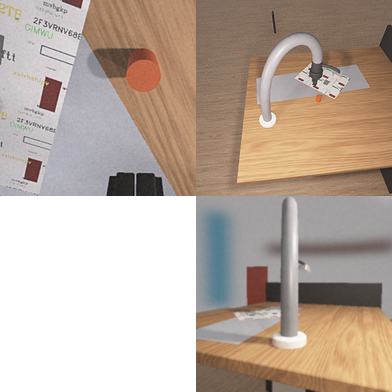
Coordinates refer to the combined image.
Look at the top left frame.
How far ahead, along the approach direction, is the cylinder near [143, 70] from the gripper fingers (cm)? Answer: Approximately 8.8 cm.
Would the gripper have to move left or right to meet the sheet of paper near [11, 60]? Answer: I'm going with left.
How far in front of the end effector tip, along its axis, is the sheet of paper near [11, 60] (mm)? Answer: Around 123 mm to go.
